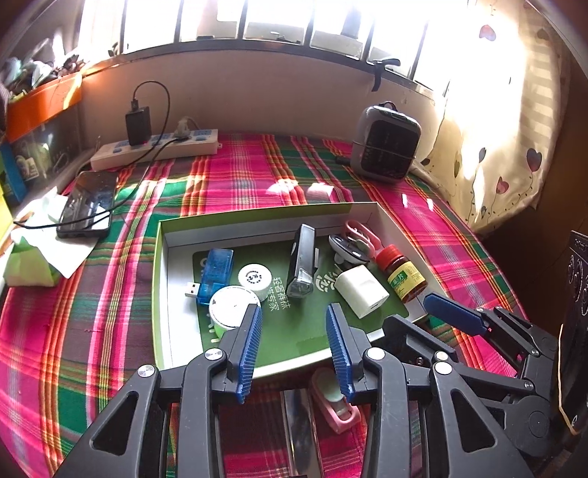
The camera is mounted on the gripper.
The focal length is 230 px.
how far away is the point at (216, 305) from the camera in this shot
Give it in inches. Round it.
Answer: 6 inches.
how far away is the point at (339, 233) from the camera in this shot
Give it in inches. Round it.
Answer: 11 inches.
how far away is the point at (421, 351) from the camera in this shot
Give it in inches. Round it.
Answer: 4 inches.
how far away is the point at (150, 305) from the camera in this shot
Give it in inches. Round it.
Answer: 6 inches.
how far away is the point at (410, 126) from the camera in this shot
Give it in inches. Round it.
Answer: 13 inches.
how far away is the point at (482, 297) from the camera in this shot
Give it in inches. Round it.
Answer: 9 inches.
